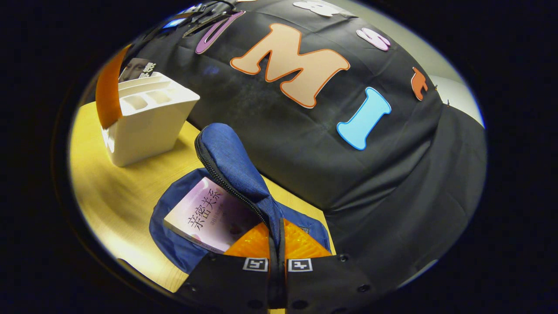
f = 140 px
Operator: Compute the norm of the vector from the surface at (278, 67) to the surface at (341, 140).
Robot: approx. 37.2 cm
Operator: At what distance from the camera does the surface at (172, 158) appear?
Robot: approx. 28.9 cm
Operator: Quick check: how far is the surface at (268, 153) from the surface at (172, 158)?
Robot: approx. 32.6 cm
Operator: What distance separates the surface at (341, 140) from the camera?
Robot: approx. 48.1 cm
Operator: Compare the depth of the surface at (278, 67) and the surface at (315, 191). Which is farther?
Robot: the surface at (315, 191)
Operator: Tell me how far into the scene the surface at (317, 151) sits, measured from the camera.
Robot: approx. 49.9 cm
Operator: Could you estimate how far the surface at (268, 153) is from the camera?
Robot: approx. 50.8 cm
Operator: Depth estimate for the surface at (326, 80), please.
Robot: approx. 39.0 cm
